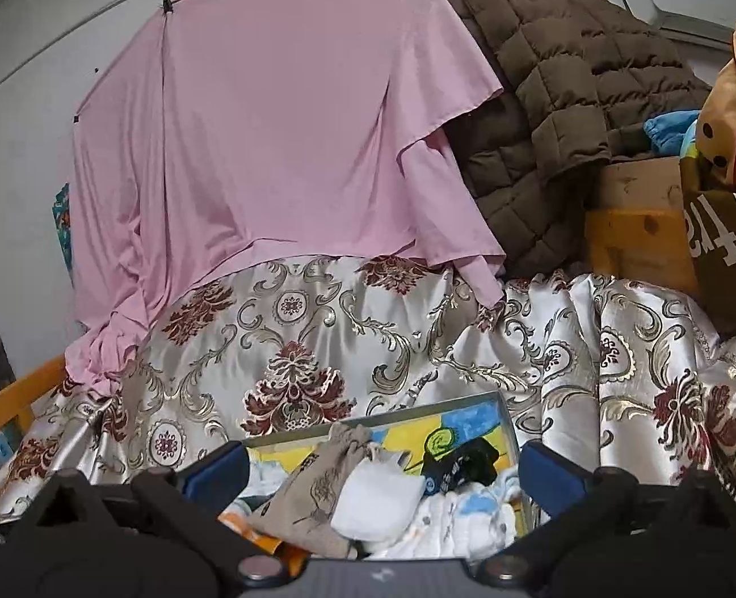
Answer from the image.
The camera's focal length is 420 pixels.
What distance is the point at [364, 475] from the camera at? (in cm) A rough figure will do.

It's 34 centimetres away.

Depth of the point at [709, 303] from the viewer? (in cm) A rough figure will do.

35 centimetres, roughly.

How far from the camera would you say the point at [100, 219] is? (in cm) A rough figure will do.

I'd say 105 centimetres.

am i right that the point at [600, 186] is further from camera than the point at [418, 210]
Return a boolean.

False

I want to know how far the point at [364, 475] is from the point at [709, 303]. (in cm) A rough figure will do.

Approximately 41 centimetres.

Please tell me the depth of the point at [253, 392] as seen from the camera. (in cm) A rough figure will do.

It's about 60 centimetres away.

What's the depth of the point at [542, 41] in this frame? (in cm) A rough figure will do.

Looks like 55 centimetres.

